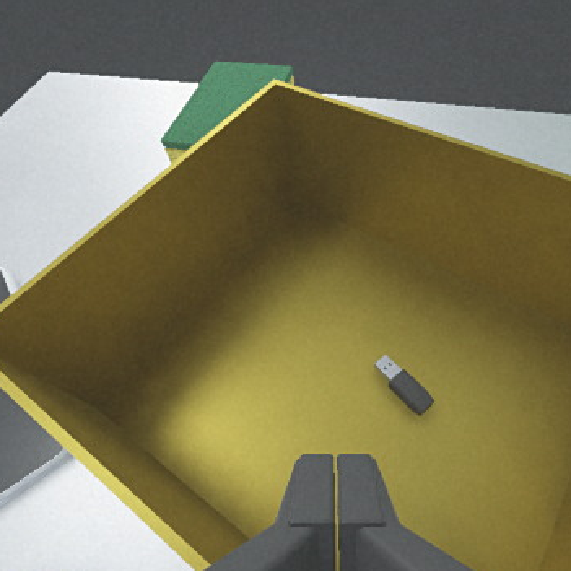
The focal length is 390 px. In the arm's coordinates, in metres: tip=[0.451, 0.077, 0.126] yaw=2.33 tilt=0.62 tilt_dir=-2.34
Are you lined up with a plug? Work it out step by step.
Plug: pixel (405, 386)
Going straight down, the gripper lands at: (341, 505)
Offset right in the image ≈ 0.033 m
Offset up in the image ≈ 0.053 m
Image right, in the arm's axes = (cos(yaw), sin(yaw)) = (cos(2.33), sin(2.33)) = (-0.688, 0.725)
Image up, in the arm's axes = (-sin(yaw), cos(yaw)) = (-0.725, -0.688)
Move = offset right × image right + offset up × image up = 0.033 × (-0.688, 0.725) + 0.053 × (-0.725, -0.688) = (-0.061, -0.013) m
New position = tip + move = (0.451, 0.077) + (-0.061, -0.013) = (0.390, 0.064) m
Distance to move = √((-0.061)² + (-0.013)²) = 0.062 m
Lined up (within 0.02 m)? 0.062 ≥ 0.02, so no
